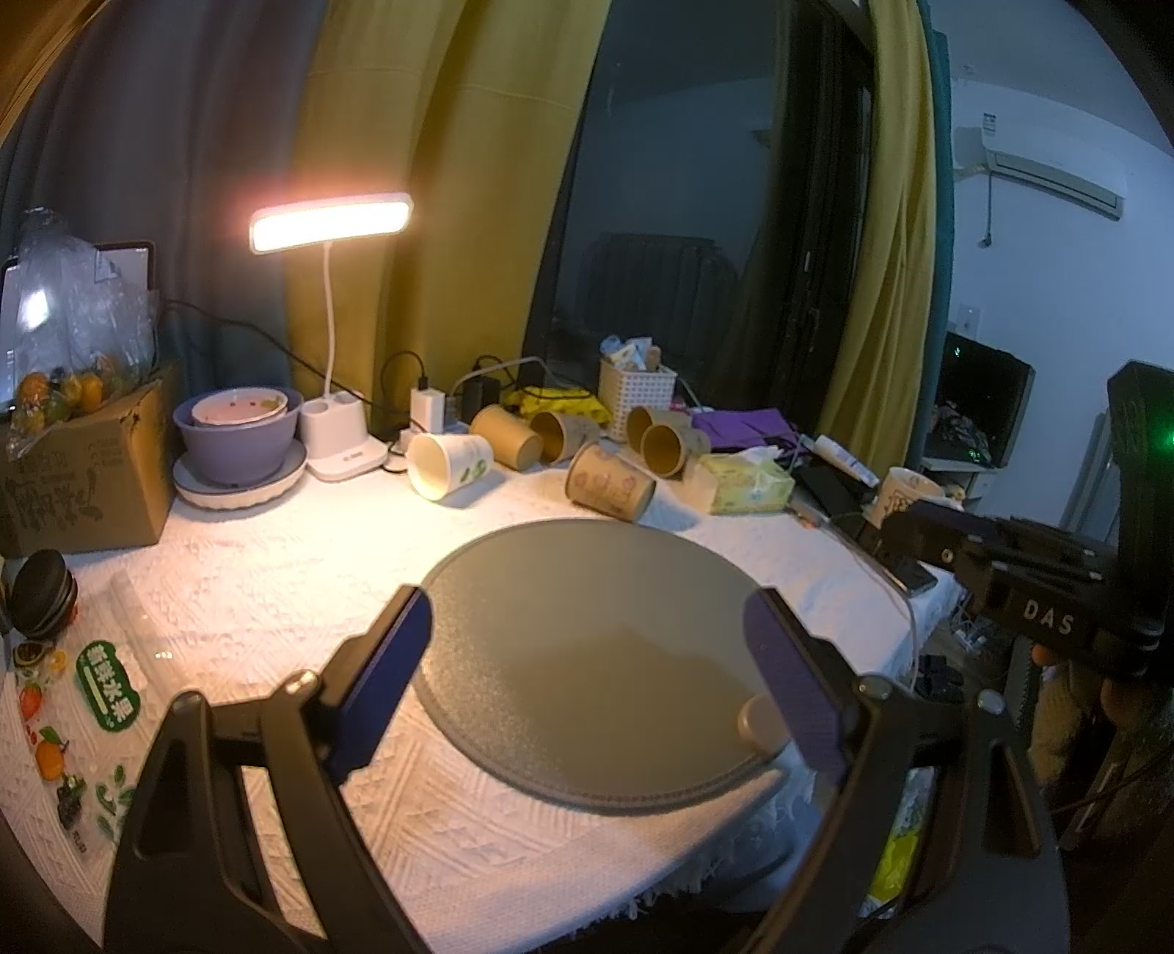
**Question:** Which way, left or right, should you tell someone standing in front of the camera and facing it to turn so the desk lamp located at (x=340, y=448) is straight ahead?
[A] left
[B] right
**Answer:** [B]

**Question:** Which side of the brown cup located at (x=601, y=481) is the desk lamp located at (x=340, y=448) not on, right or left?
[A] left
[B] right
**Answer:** [B]

